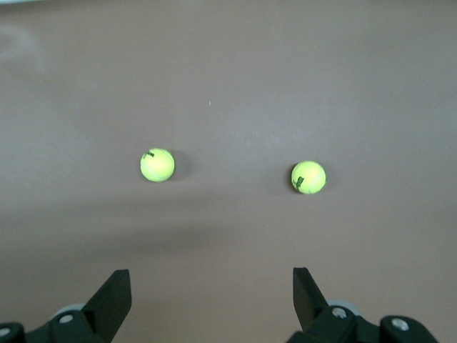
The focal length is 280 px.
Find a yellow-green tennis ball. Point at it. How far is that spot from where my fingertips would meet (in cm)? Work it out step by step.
Where the fingertips would meet: pixel (212, 273), depth ≈ 16.4 cm
Yellow-green tennis ball: pixel (308, 173), depth ≈ 54.9 cm
Forward = object depth − fingertip depth = 54.9 − 16.4 = 38.5 cm
Right of the fingertips ≈ 16.7 cm
Down from the fingertips ≈ -5.8 cm
Total distance = √(forward² + right² + down²) = √(38.5² + 16.7² + (-5.8)²) = 42.4 cm
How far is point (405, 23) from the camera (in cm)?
58.7
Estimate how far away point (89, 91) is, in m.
0.589
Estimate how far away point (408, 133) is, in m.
0.598
